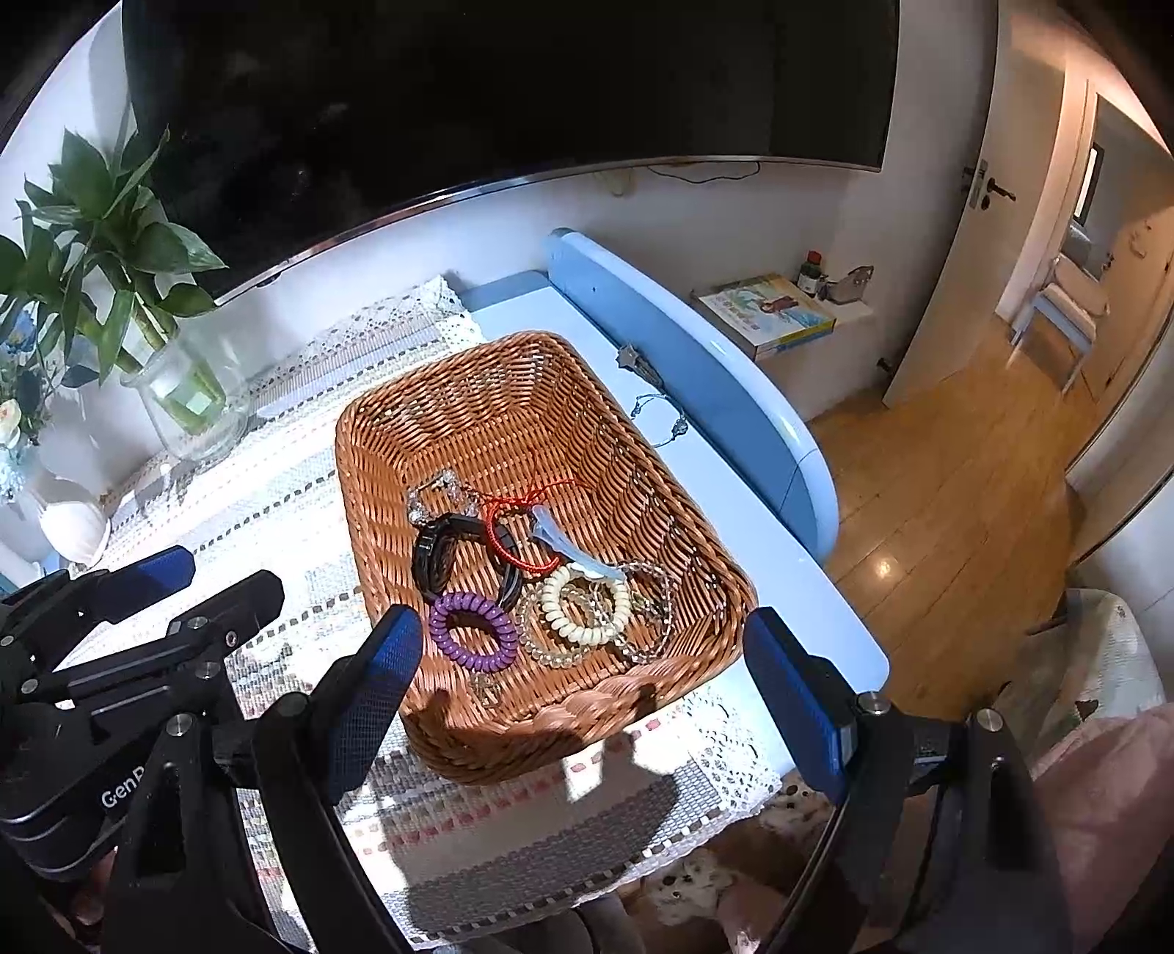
Is the jewelry at x=450, y=604's width under 0.03 m? (Y/N)
=> N.
Distance between the jewelry at x=450, y=604 and the brown wicker basket at x=515, y=412 please
Report lengths in metres.
=> 0.190
Find which of the jewelry at x=450, y=604 and the brown wicker basket lies farther from the camera.
=> brown wicker basket
What's the depth of the dark TV at x=340, y=140 in this frame (metres)?
=> 0.240
